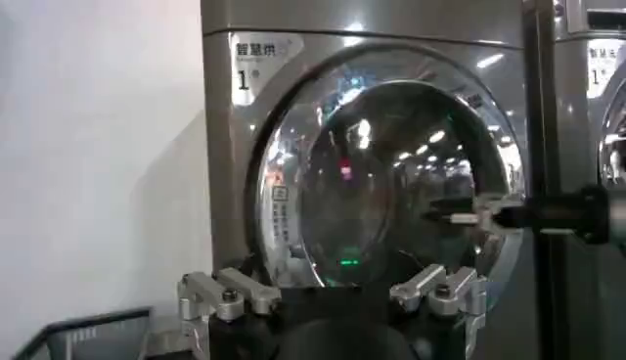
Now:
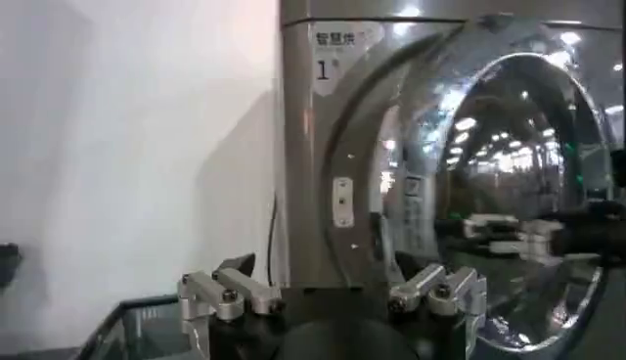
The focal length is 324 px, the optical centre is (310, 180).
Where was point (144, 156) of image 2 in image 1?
[77, 166]
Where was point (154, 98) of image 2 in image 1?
[88, 105]
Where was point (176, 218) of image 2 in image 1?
[114, 232]
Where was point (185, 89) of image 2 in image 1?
[123, 96]
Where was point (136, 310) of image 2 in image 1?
[66, 333]
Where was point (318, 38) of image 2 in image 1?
[238, 49]
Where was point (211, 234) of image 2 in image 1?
[153, 247]
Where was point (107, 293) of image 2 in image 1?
[32, 317]
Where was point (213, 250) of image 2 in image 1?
[156, 264]
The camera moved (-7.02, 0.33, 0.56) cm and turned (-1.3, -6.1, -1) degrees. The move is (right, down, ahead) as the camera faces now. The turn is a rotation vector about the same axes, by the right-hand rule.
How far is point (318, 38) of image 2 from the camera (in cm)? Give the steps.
Same point in image 1: (238, 49)
Lens distortion: small
Corrected for the turn = (238, 49) rotated by (1.3, 6.1, 1) degrees = (275, 42)
Parallax in x = 275 - 318 = -43 px
Pixels from centre = 275 - 310 = -35 px
Depth = (focal length * move right - pixels from centre * move ahead) / parallax = (324 * (-7.02) - (-35) * 0.56) / (-43) = (-2274.48 - (-19.6)) / (-43) = -2254.88 / (-43) = 52.4 cm
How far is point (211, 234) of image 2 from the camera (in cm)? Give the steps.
Same point in image 1: (153, 247)
Lens distortion: small
Corrected for the turn = (153, 247) rotated by (1.3, 6.1, 1) degrees = (193, 234)
Parallax in x = 193 - 211 = -18 px
Pixels from centre = 193 - 310 = -117 px
Depth = (focal length * move right - pixels from centre * move ahead) / parallax = (324 * (-7.02) - (-117) * 0.56) / (-18) = (-2274.48 - (-65.52)) / (-18) = -2208.96 / (-18) = 122.7 cm
